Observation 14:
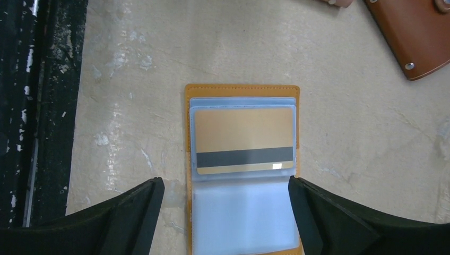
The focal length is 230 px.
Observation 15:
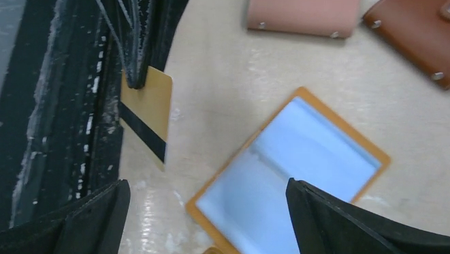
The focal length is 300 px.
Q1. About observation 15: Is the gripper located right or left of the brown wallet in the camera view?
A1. left

